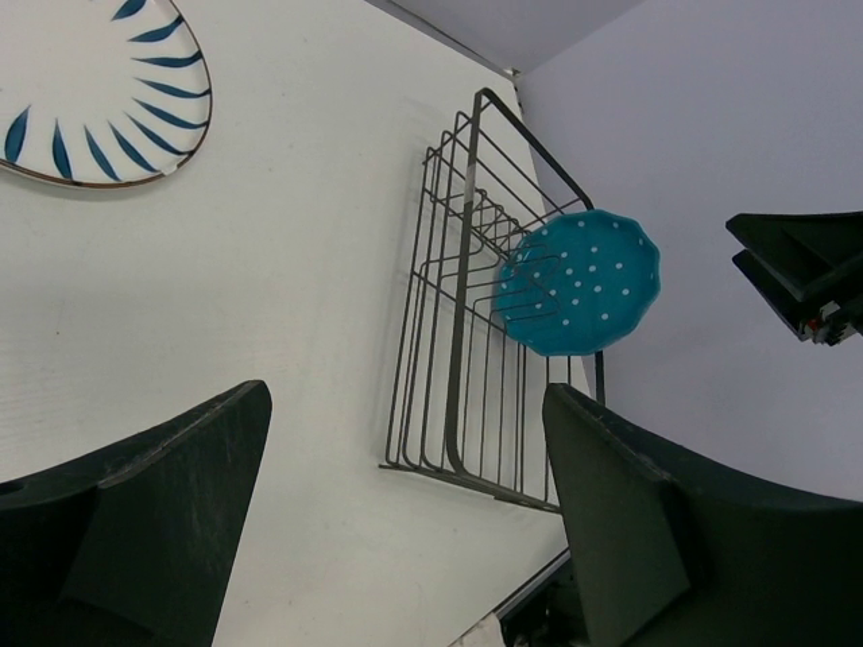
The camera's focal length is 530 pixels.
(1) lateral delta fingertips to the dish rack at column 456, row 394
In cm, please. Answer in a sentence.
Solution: The left/right displacement of the dish rack at column 456, row 394 relative to the tool tip is 2.9 cm to the right.
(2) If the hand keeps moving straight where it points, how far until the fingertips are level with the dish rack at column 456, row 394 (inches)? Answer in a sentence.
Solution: The axial distance from the jaws to the dish rack at column 456, row 394 is 5.8 in.
